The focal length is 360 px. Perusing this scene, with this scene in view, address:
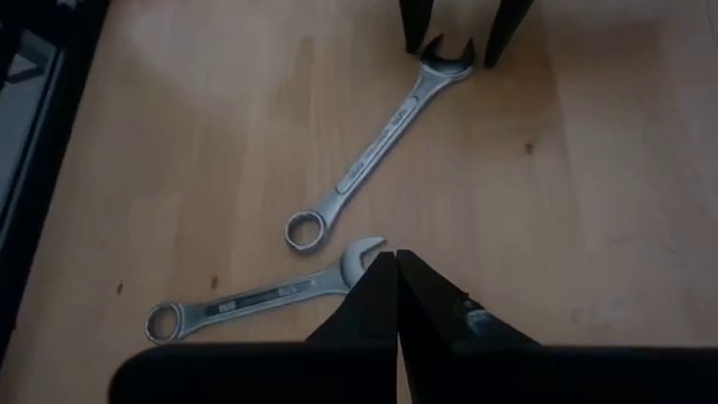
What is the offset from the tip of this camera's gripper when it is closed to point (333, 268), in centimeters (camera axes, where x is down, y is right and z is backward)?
(1.3, -2.4, -7.4)

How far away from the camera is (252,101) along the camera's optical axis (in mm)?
235

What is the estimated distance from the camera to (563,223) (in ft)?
0.510

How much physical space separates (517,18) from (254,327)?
0.197m

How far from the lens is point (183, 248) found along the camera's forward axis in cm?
21.8

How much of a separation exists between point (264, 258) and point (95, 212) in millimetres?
146

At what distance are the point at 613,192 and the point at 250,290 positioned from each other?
17.9 centimetres

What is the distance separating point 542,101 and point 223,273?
0.189 metres

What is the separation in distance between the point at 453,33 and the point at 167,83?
0.681ft

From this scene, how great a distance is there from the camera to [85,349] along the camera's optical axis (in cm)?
21.9

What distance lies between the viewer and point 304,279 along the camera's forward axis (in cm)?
18.6

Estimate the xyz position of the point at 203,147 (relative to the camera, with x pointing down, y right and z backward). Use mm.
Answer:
(-38, -104, -237)

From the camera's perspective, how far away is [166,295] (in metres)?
0.211

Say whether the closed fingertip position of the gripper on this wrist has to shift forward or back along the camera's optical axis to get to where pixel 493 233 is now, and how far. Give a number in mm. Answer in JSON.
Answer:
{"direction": "forward", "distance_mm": 54}

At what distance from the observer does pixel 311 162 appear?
20.7cm

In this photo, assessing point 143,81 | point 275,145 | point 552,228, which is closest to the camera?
point 552,228

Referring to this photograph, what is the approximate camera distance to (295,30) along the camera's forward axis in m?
0.242

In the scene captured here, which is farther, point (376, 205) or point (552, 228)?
point (376, 205)

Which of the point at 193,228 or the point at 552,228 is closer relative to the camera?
the point at 552,228

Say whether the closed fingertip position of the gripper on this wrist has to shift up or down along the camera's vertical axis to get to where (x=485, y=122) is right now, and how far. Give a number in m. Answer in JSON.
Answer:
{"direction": "up", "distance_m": 0.060}

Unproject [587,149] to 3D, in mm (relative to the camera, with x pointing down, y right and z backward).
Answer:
(-25, 101, -161)

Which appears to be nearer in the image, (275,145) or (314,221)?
(314,221)

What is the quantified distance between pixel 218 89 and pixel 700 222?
10.64 inches

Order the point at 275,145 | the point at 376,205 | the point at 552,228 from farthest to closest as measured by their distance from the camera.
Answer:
the point at 275,145
the point at 376,205
the point at 552,228

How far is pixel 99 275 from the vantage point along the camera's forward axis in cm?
23.3

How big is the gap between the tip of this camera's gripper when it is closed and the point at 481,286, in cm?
6.7

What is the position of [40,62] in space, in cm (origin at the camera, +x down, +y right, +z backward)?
(-11.5, -25.8, -28.9)
